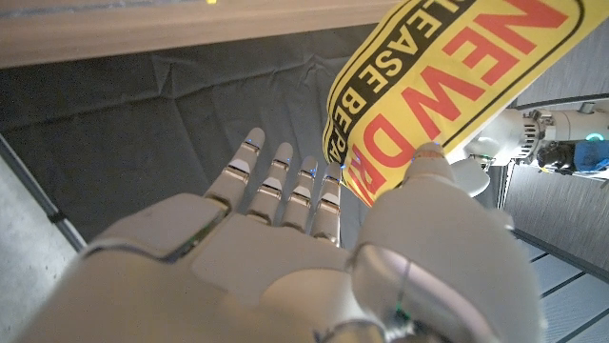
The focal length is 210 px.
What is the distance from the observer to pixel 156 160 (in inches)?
22.88

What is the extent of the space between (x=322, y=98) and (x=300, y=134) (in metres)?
0.118

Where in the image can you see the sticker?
[447,77]

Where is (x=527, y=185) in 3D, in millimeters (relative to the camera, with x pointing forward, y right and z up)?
(1366, 1416, -38)

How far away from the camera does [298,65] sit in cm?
58.6

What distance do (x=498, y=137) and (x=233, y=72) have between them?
1.839 feet

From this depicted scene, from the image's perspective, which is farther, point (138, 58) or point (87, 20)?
point (138, 58)

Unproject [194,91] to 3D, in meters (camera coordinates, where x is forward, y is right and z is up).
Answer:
(0.548, -0.295, 0.208)

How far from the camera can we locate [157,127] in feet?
1.820

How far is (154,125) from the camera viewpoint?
21.72 inches

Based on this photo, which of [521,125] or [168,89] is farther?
[168,89]

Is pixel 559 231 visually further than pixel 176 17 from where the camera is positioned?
Yes

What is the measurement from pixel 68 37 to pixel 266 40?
0.368 m

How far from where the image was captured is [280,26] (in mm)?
478

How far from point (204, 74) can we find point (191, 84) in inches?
1.53

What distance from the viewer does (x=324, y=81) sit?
617 mm

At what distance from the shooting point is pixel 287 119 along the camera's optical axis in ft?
2.062

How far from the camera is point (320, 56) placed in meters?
0.592
